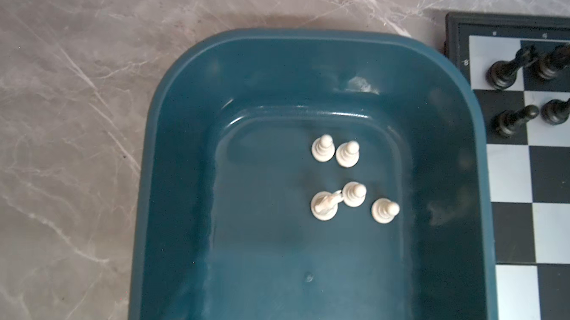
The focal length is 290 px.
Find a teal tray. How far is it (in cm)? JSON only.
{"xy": [177, 207], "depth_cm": 15.7}
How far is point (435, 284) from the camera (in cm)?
17.1
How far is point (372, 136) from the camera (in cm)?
20.0
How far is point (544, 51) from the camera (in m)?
0.197
